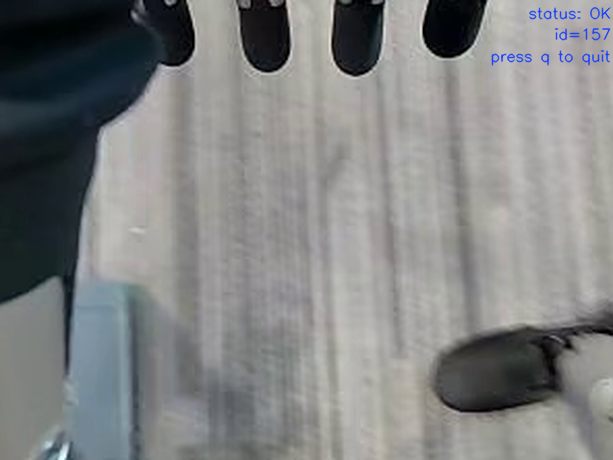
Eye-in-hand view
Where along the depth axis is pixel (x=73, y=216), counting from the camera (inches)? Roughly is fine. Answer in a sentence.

Along the camera's viewing axis, pixel (x=73, y=216) is 3 inches out.

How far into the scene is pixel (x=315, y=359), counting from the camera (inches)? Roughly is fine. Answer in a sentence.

The camera's distance to pixel (x=315, y=359) comes out to 24 inches.

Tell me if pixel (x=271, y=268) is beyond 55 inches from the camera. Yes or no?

no

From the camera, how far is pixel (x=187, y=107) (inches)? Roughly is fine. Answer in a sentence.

Pixel (x=187, y=107) is at a depth of 26 inches.

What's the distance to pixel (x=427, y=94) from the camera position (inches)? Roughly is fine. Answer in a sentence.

The camera's distance to pixel (x=427, y=94) comes out to 24 inches.

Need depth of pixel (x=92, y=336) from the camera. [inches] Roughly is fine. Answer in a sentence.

The range from the camera to pixel (x=92, y=336) is 23 inches.

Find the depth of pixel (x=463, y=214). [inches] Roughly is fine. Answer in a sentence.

Relative to the camera, pixel (x=463, y=214) sits at a depth of 23 inches.

